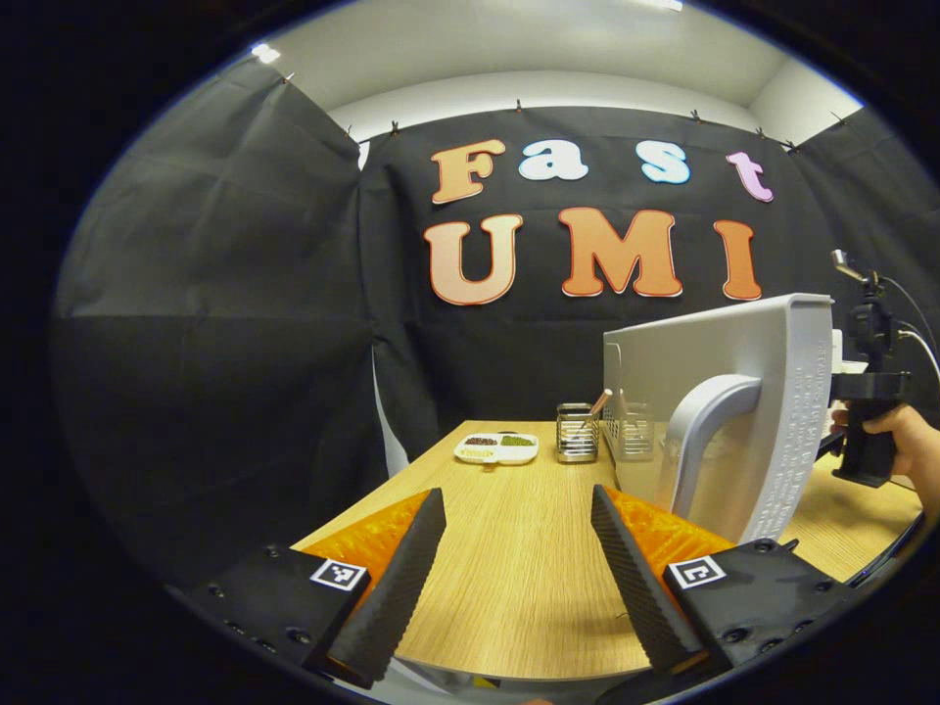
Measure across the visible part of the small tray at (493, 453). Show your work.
Real span ~ 16.4 cm
Edges: (455, 447), (538, 449)
Span in the image = sqrt((538 - 455)**2 + (449 - 447)**2) = 83 px
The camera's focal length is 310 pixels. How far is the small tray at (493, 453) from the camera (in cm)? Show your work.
Distance from the camera = focal length * real span / span in the image = 310 * 16.4 / 83 = 61.3 cm
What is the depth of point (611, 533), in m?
0.106
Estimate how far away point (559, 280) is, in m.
0.874
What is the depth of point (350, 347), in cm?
84.4
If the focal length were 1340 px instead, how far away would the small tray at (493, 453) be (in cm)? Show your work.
Distance from the camera = focal length * real span / span in the image = 1340 * 16.4 / 83 = 264.8 cm
